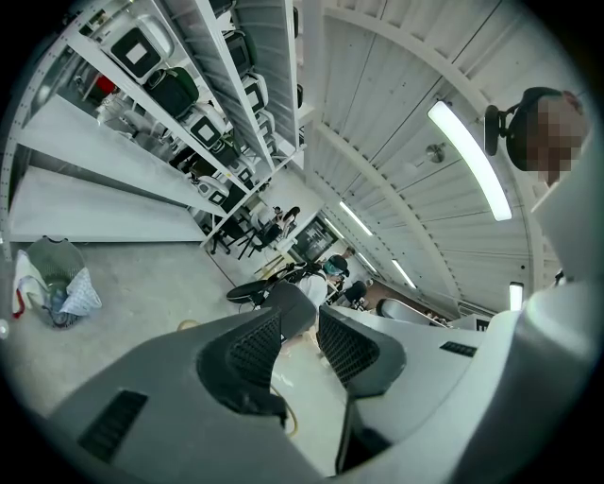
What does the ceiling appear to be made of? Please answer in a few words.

Ribbed panels, apparently metal.

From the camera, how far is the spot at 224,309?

Around 131 centimetres

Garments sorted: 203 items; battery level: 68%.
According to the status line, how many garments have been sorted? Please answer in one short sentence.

A total of 203 garments have been sorted.

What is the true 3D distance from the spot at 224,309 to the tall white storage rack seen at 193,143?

Around 150 centimetres

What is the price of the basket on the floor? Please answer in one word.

Unknown

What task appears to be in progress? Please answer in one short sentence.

The task is not clear, although it may involve the fabric items in the basket on the floor, as the gripper is not holding anything identifiable.

